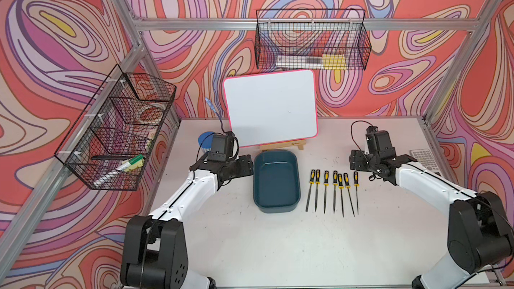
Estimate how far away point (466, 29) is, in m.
0.92
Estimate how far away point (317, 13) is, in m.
0.91
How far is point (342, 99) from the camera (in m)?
1.19
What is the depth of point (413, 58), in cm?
103.4
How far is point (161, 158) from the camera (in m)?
1.14
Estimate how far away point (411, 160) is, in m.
0.66
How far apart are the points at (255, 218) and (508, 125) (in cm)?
85.7
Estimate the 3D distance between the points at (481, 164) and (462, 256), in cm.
58.3
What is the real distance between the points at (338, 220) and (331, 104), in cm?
53.8
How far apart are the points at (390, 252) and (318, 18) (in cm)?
82.6
